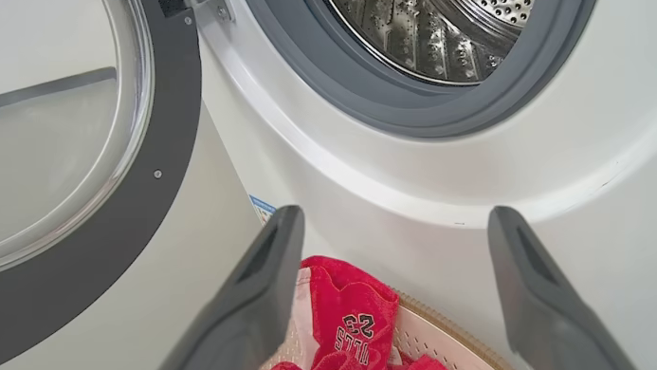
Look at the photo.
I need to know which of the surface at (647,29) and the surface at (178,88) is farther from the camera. That's the surface at (178,88).
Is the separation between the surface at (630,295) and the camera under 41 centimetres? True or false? true
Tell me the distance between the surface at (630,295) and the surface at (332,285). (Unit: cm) ~28.9 centimetres
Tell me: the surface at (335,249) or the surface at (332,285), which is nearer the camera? Pretty sure it's the surface at (332,285).
